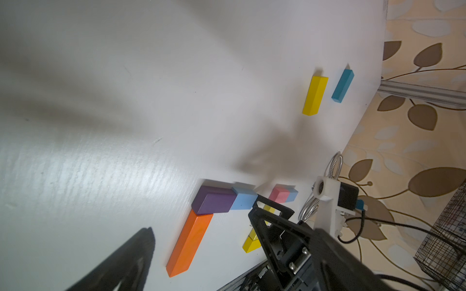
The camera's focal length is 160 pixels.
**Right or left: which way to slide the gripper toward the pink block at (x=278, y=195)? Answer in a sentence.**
Relative to the end effector, the pink block at (x=278, y=195) falls on the right.

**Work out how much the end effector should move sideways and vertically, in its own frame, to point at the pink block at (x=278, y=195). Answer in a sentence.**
The alignment correction needed for the pink block at (x=278, y=195) in the gripper frame is 9.6cm to the right and 15.4cm down.

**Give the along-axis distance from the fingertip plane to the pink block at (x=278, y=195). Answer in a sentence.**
Along the tool axis, the pink block at (x=278, y=195) sits beyond the tool tip by 19.7cm.

